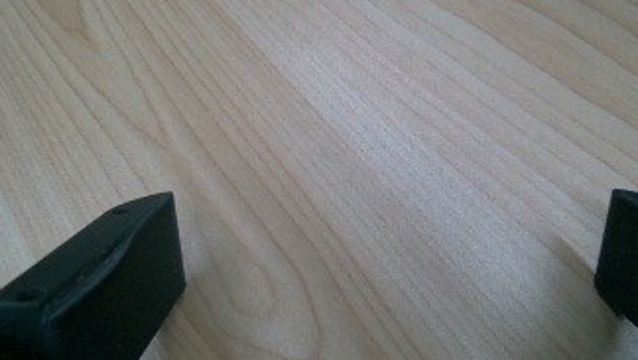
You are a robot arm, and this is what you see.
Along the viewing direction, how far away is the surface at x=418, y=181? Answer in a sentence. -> In camera coordinates, the surface at x=418, y=181 has a depth of 12.8 centimeters.
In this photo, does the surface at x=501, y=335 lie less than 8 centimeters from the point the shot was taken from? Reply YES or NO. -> NO
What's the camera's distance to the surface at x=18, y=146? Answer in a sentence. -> By my estimate, the surface at x=18, y=146 is 15.3 centimeters from the camera.
